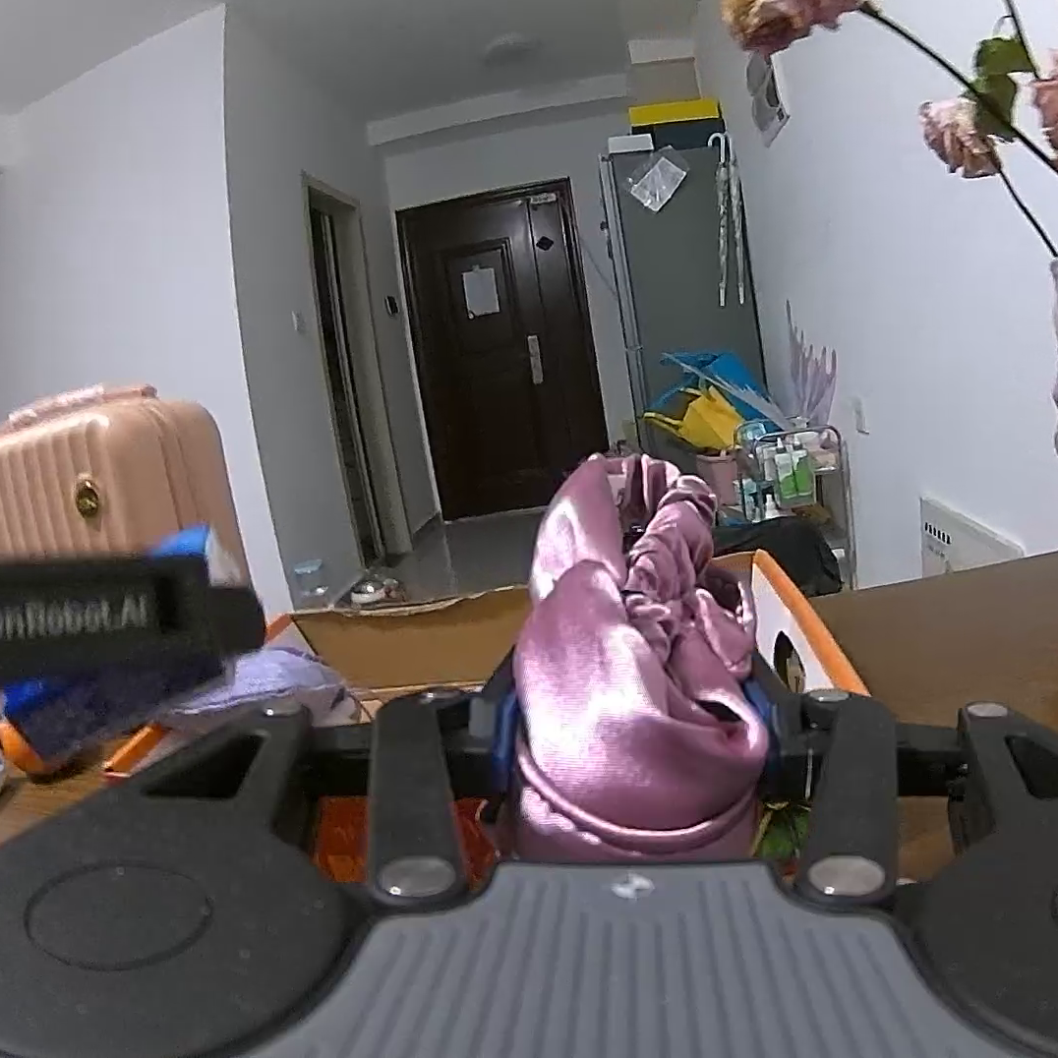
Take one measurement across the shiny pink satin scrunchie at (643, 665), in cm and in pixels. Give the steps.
Actual size ≈ 3.9 cm
Edge pixels: (513, 652), (752, 670)
Apparent size = √((752 - 513)² + (670 - 652)²) = 240 px
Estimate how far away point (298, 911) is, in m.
0.05
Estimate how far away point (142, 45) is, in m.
2.19
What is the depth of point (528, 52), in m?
3.60
